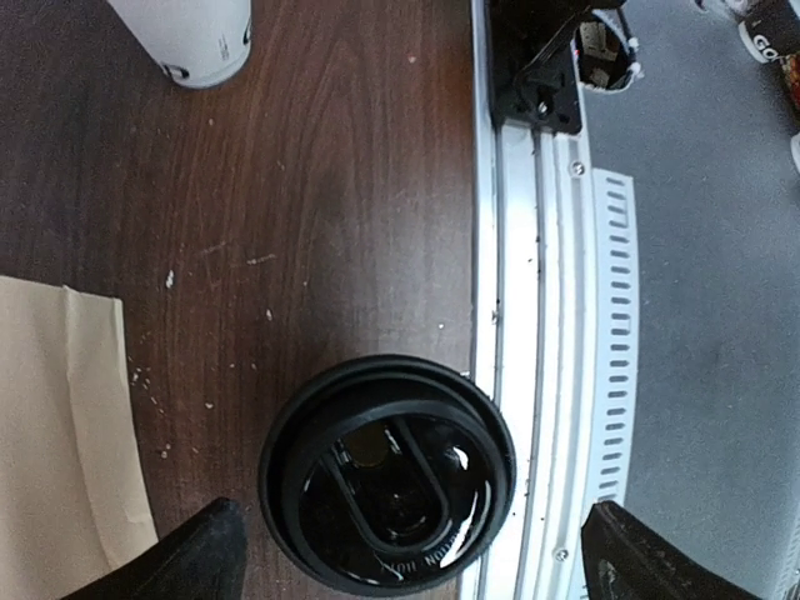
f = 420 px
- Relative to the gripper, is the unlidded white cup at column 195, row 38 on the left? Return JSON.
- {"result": true}
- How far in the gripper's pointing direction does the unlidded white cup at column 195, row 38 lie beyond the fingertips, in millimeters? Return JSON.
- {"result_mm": 150}
